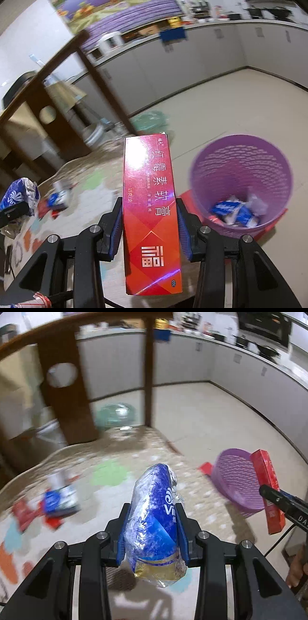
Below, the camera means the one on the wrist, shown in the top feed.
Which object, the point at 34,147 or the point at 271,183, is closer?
the point at 271,183

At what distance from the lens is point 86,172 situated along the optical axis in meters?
0.429

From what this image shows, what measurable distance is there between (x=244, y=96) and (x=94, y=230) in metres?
1.513

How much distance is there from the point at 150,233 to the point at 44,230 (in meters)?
0.430

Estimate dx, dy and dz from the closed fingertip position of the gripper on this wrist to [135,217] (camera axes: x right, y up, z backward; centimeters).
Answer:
(-1.0, 0.0, 3.1)

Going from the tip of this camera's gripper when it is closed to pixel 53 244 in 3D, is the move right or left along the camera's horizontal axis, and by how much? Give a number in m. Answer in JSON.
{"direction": "left", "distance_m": 0.050}

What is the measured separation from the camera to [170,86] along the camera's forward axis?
1.576 metres

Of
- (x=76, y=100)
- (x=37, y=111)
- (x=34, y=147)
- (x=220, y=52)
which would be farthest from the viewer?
(x=220, y=52)

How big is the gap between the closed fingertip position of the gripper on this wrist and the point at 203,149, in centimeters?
21.5

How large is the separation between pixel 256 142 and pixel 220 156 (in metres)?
0.098

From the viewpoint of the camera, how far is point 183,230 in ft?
0.271

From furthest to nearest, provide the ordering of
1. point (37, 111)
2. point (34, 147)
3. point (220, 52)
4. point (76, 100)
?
1. point (220, 52)
2. point (76, 100)
3. point (34, 147)
4. point (37, 111)

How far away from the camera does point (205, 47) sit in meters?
1.333

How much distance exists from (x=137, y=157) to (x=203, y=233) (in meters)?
0.079

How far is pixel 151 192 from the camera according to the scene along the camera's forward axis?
106mm

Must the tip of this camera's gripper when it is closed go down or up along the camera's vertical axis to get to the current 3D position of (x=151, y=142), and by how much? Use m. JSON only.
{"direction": "up", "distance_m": 0.055}

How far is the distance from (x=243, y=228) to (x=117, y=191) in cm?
25.6

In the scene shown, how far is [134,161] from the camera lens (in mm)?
120

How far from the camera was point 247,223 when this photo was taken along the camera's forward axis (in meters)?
0.315

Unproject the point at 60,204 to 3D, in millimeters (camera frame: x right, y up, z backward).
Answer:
(-257, -137, -324)

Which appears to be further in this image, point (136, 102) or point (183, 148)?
point (136, 102)

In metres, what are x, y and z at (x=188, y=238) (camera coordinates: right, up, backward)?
(0.020, -0.048, -0.071)

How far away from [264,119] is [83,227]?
1.202 metres

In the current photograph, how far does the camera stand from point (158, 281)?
0.230ft

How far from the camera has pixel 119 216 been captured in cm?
9.1

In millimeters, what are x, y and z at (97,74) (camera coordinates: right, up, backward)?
(-136, 201, -303)

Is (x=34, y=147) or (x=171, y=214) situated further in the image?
(x=34, y=147)
